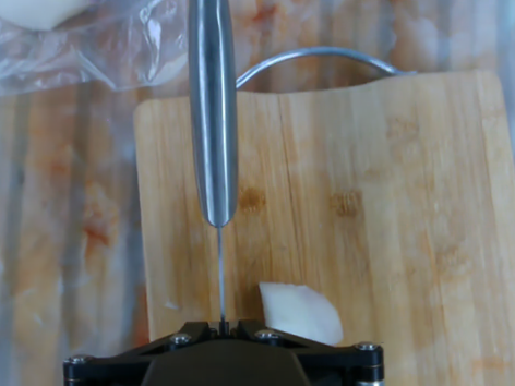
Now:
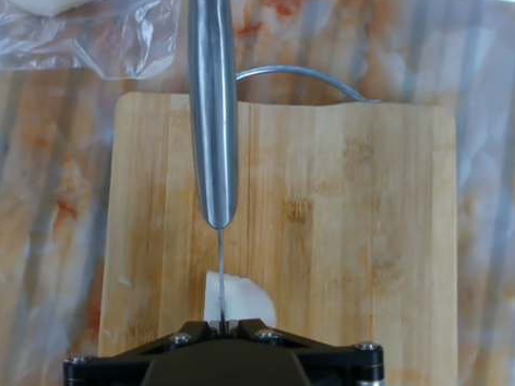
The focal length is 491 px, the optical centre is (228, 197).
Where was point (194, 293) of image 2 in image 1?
[248, 308]
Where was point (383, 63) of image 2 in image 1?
[413, 32]
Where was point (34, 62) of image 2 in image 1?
[38, 82]
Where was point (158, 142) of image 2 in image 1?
[185, 150]
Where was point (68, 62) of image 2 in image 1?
[75, 77]
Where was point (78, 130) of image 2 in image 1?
[95, 149]
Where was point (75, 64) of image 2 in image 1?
[83, 78]
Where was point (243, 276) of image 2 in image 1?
[298, 283]
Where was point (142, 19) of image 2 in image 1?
[147, 19]
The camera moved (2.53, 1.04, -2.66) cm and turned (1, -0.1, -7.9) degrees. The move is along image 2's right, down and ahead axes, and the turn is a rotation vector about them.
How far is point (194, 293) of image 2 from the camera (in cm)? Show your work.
In image 1: (248, 308)
Lens distortion: small
Corrected for the turn = (248, 308) rotated by (-1, 0.1, 7.9) degrees = (233, 319)
Disparity in x = 233 - 194 = 39 px
Pixels from centre = 233 - 228 = 5 px
Depth = (focal length × move right - pixels from centre × move ahead) / disparity = (491 × 2.53 - 5 × (-2.66)) / 39 = (1242.23 - (-13.3)) / 39 = 1255.53 / 39 = 32.2 cm
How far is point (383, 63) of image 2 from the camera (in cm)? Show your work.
In image 1: (413, 32)
Lens distortion: small
Corrected for the turn = (413, 32) rotated by (-1, 0.1, 7.9) degrees = (433, 68)
Disparity in x = 433 - 383 = 50 px
Pixels from centre = 433 - 228 = 205 px
Depth = (focal length × move right - pixels from centre × move ahead) / disparity = (491 × 2.53 - 205 × (-2.66)) / 50 = (1242.23 - (-545.3)) / 50 = 1787.53 / 50 = 35.8 cm
